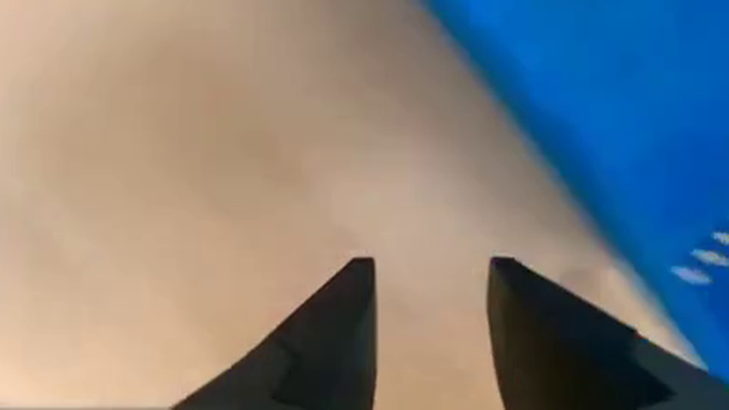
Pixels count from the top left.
the spot at 621,358 distance from lens ... 70 mm
the spot at 427,394 distance from lens ... 182 mm
the spot at 30,153 distance from lens ... 135 mm
